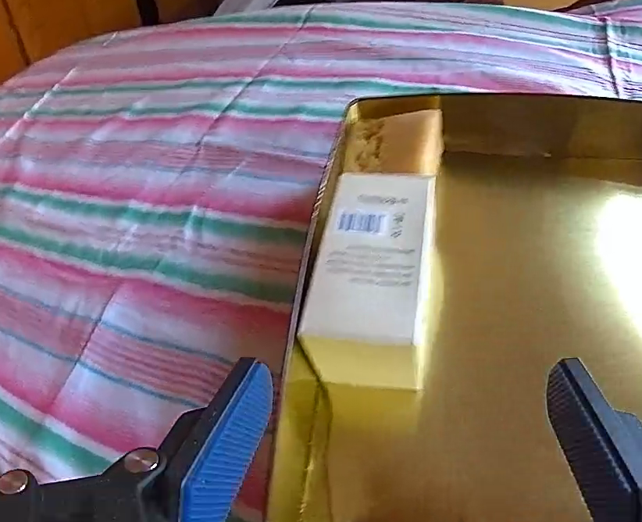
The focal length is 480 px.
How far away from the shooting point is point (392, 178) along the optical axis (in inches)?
9.63

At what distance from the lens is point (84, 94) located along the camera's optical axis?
1.709 feet

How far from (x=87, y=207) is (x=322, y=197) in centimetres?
23.5

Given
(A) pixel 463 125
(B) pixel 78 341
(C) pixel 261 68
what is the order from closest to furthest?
(B) pixel 78 341
(A) pixel 463 125
(C) pixel 261 68

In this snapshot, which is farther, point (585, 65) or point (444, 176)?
point (585, 65)

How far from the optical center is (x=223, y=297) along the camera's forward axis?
0.29 metres

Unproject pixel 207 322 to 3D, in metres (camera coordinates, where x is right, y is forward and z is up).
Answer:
(-0.068, 0.279, -0.036)

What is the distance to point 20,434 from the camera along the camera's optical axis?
9.56 inches

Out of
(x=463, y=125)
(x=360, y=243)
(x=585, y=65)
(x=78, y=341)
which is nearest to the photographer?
(x=360, y=243)

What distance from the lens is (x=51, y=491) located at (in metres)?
0.08

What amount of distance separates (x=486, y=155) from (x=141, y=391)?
0.28 meters

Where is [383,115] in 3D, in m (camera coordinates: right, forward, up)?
(0.041, 0.315, 0.099)

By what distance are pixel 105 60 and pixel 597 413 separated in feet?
2.23

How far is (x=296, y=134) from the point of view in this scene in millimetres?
381

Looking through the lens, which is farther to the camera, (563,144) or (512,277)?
(563,144)

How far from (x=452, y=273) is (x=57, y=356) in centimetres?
25.8

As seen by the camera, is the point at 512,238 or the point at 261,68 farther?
the point at 261,68

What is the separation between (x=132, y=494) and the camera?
72 mm

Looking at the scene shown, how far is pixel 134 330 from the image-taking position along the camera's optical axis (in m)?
0.28

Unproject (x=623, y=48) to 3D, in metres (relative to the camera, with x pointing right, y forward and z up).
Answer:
(0.317, 0.402, 0.230)

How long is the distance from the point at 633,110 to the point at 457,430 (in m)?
0.25

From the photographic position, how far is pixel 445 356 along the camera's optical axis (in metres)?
0.24

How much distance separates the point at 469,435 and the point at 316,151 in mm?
237
